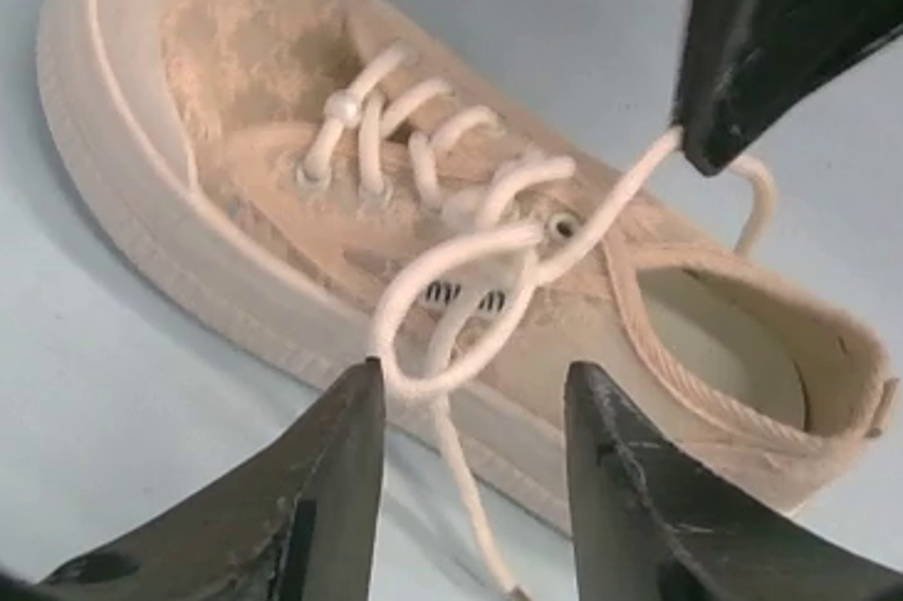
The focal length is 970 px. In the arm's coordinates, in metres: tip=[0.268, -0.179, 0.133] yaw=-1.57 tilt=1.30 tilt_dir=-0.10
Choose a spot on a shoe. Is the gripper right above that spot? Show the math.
Shoe: pixel (280, 147)
Going straight down, the gripper lands at: (312, 517)
Gap right in the picture ≈ -0.024 m
Gap up in the picture ≈ 0.079 m
Picture right, in the arm's axes = (cos(yaw), sin(yaw)) = (cos(-1.57), sin(-1.57)) = (0.001, -1.000)
Picture up, in the arm's axes = (-sin(yaw), cos(yaw)) = (1.000, 0.001)
Move = gap right × picture right + gap up × picture up = -0.024 × (0.001, -1.000) + 0.079 × (1.000, 0.001) = (0.079, 0.024) m
New position = tip + move = (0.268, -0.179) + (0.079, 0.024) = (0.347, -0.155) m
Length of the move = √(0.079² + 0.024²) = 0.083 m
Lined up (within 0.02 m)? 0.083 ≥ 0.02, so no
